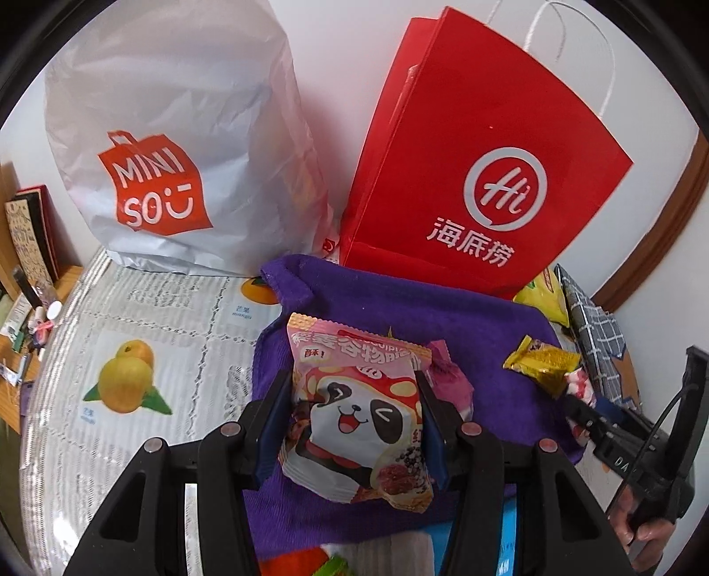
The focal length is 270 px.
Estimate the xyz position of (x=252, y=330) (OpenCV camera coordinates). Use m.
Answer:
(-0.081, 0.019, 0.216)

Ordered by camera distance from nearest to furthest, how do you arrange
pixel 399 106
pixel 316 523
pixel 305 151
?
pixel 316 523
pixel 399 106
pixel 305 151

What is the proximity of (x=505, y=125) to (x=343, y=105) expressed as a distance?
166 millimetres

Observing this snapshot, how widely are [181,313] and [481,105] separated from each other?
289 millimetres

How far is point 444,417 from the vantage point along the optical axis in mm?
81

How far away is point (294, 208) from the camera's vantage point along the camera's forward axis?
0.202m

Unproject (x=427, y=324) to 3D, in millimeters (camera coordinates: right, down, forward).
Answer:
(79, 17, 270)

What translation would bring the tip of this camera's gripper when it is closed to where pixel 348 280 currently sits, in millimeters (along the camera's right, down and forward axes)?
(-1, -59, 108)

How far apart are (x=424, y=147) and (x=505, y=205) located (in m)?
0.092

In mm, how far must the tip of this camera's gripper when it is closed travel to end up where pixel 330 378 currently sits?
37

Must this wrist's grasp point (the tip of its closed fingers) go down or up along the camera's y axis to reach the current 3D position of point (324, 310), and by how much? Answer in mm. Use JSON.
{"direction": "up", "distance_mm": 33}

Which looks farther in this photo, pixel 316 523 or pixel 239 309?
pixel 239 309

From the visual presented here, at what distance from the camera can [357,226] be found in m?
0.233

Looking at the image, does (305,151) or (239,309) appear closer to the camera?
(305,151)

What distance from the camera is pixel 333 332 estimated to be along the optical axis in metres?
0.132

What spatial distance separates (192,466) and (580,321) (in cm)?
50.0

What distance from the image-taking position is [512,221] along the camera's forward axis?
0.211 metres

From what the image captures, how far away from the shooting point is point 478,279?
0.271m

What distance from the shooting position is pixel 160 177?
139 mm

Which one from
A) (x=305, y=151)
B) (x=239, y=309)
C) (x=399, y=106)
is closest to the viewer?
(x=399, y=106)

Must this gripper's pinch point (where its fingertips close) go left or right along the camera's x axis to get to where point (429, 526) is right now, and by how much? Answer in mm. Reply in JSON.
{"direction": "right", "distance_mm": 49}

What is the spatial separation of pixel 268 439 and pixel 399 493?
1.90 inches

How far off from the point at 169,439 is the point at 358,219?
0.233 m

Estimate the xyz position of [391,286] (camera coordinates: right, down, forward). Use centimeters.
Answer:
(3.9, -2.0, 25.0)

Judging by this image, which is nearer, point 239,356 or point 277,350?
point 277,350

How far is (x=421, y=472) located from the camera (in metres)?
0.078

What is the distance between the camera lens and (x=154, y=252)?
0.609 ft
